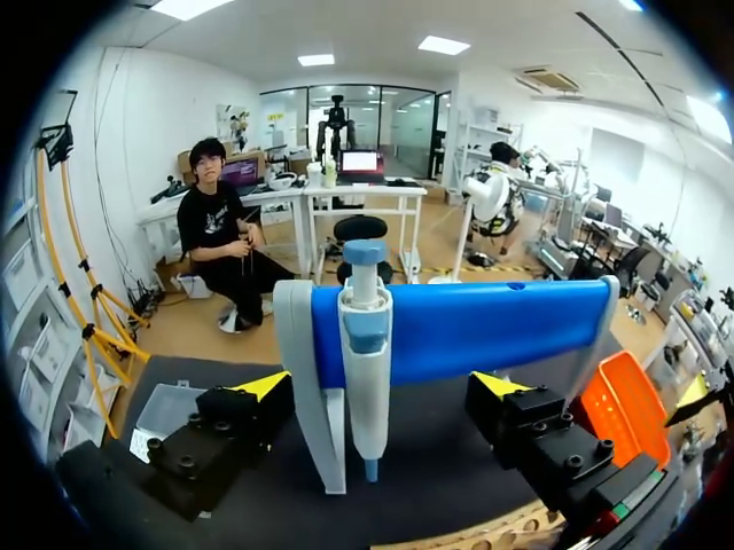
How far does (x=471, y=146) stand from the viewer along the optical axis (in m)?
3.657

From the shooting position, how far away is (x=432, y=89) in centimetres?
402.0

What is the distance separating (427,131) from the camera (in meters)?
4.706

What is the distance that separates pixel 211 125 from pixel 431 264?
3697mm

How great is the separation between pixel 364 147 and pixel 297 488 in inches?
225.91

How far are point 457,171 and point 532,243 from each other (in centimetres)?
218.6

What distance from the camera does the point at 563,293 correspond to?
149 millimetres

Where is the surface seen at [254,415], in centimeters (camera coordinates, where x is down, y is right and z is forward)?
(4.5, -4.4, 6.9)

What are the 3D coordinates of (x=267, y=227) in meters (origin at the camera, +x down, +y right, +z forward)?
(-0.759, -1.399, 2.802)

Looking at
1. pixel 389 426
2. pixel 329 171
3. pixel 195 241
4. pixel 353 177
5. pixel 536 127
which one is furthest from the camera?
pixel 536 127

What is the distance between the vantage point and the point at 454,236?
277.2 cm

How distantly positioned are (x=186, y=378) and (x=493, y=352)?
488mm

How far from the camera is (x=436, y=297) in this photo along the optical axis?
0.462 ft

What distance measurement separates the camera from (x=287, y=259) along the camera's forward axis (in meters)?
2.147

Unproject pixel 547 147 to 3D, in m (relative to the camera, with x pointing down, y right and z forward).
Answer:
(-2.976, 3.592, 3.586)

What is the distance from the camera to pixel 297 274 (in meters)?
1.940

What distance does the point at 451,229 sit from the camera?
2936 mm

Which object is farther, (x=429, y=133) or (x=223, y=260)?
(x=429, y=133)

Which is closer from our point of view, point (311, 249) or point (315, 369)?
point (315, 369)

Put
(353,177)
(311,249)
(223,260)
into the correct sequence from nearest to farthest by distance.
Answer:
(223,260) < (353,177) < (311,249)

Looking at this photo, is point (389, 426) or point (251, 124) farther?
point (251, 124)

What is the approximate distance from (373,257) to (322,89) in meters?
5.886

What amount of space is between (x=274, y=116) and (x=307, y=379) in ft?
19.417
